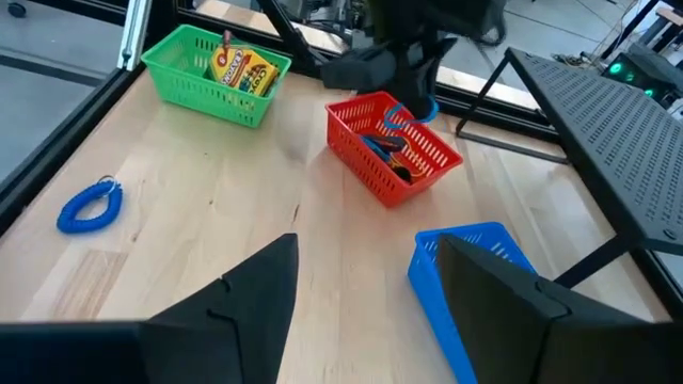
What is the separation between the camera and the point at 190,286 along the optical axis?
0.29 metres

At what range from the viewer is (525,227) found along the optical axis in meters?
0.47

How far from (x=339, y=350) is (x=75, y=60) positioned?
2.05 meters

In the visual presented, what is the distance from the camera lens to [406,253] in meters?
0.38

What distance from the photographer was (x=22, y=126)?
134.4 centimetres

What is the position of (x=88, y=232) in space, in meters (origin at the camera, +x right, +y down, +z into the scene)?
(-0.219, 0.037, 0.298)

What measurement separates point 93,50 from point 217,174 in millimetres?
1918

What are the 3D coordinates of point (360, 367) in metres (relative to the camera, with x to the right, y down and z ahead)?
(0.017, 0.148, 0.286)

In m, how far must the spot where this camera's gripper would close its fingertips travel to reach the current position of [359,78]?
0.19

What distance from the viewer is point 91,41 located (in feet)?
5.95

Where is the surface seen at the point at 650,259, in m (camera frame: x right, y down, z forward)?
(0.427, 0.097, 0.473)

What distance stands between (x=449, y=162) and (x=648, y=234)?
0.22m

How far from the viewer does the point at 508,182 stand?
0.53 m

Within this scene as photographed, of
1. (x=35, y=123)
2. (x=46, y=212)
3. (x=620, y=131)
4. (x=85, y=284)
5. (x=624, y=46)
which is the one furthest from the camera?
(x=624, y=46)

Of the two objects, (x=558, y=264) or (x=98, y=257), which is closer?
(x=98, y=257)

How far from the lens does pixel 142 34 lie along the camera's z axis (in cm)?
46.3

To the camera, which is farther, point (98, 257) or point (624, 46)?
point (624, 46)

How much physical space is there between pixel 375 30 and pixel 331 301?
0.805ft

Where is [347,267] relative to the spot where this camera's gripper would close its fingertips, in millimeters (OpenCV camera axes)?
(-3, 60, 238)

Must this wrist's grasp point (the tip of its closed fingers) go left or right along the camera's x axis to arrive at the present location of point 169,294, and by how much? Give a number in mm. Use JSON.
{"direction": "left", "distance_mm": 151}

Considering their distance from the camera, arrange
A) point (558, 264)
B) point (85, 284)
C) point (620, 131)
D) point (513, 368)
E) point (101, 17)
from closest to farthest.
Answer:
1. point (513, 368)
2. point (85, 284)
3. point (620, 131)
4. point (558, 264)
5. point (101, 17)

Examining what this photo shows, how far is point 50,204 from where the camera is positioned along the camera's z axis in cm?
30.6

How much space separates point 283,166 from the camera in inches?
16.41

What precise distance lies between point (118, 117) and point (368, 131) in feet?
1.04

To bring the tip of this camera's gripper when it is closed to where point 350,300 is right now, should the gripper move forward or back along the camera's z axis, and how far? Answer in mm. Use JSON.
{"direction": "forward", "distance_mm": 215}

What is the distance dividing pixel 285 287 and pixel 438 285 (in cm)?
24.3

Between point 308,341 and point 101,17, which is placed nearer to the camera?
point 308,341
